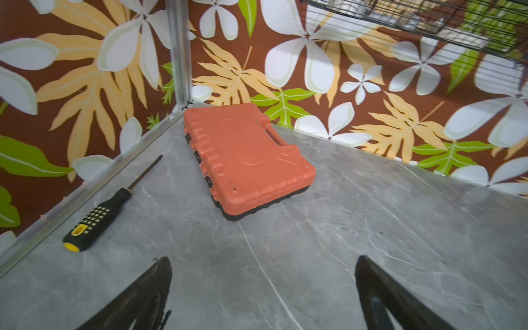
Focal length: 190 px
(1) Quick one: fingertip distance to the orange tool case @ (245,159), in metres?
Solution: 0.250 metres
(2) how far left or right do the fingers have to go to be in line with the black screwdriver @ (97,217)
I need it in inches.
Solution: Left: 8.8 inches
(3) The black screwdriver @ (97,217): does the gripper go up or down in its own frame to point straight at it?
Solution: Down
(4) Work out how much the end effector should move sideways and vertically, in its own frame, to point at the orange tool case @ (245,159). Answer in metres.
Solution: Left: 0.031 metres / down: 0.058 metres
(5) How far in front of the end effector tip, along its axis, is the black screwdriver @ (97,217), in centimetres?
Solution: 13.1 centimetres
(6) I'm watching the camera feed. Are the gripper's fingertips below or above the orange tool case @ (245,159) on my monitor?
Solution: Below
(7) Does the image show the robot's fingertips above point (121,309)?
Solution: Yes
